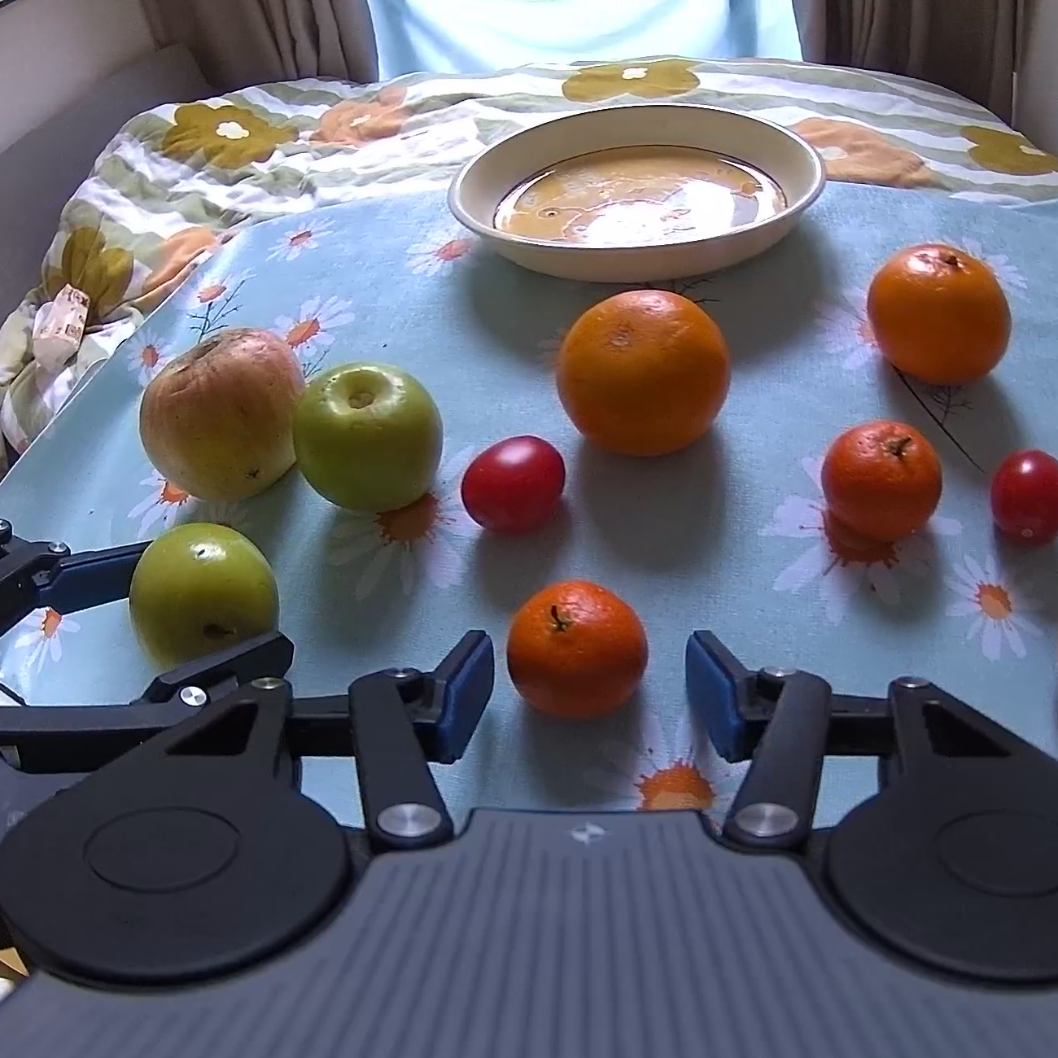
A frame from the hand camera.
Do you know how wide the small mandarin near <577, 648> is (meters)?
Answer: 0.036 m.
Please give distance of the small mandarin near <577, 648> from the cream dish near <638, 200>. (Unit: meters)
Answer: 0.267 m.
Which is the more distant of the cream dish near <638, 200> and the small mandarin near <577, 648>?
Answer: The cream dish.
